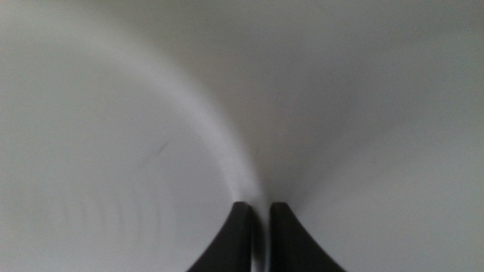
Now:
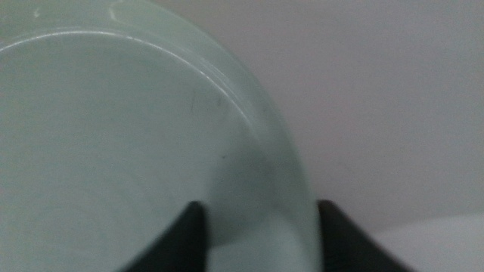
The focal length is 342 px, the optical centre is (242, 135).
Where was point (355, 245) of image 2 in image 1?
on the gripper
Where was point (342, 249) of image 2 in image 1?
on the gripper
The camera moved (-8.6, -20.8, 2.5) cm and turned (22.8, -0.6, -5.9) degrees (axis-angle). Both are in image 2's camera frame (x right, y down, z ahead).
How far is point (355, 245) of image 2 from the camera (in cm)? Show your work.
In image 1: it moves with the camera, so can't triangulate
Depth ≈ 8.7 cm
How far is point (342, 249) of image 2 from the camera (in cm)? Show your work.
In image 1: it moves with the camera, so can't triangulate
Depth ≈ 8.6 cm
